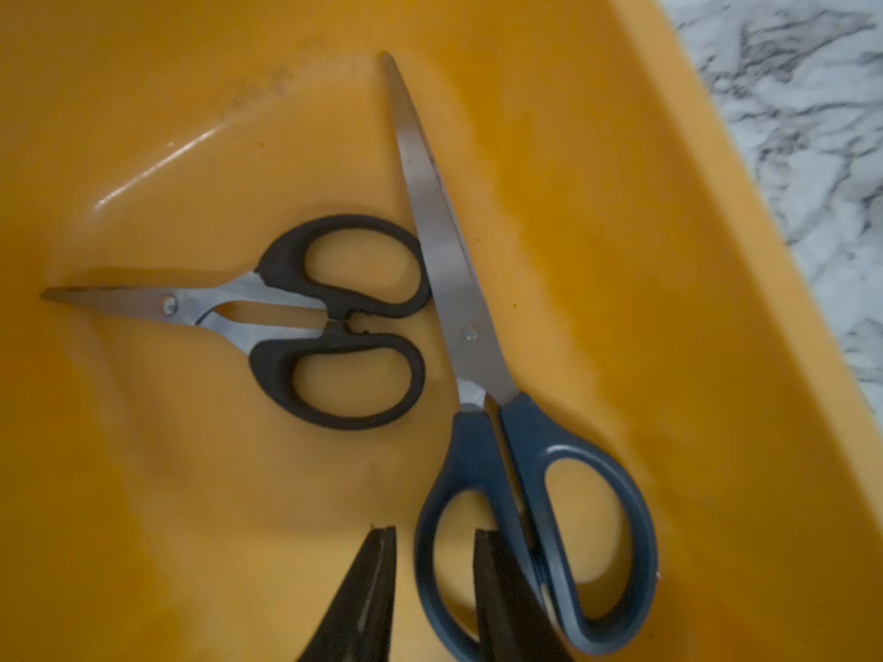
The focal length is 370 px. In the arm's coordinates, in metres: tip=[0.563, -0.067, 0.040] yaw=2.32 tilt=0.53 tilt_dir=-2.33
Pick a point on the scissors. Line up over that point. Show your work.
Scissors: pixel (539, 442)
Spot straight below the gripper: (434, 523)
Gap right in the image ≈ 0.031 m
Gap up in the image ≈ 0.023 m
Image right, in the arm's axes = (cos(yaw), sin(yaw)) = (cos(2.32), sin(2.32)) = (-0.681, 0.732)
Image up, in the arm's axes = (-sin(yaw), cos(yaw)) = (-0.732, -0.681)
Move = gap right × image right + gap up × image up = 0.031 × (-0.681, 0.732) + 0.023 × (-0.732, -0.681) = (-0.038, 0.007) m
New position = tip + move = (0.563, -0.067) + (-0.038, 0.007) = (0.525, -0.060) m
Distance to move = √((-0.038)² + 0.007²) = 0.039 m
Lined up to begin with (within 0.02 m)? 0.039 ≥ 0.02, so no
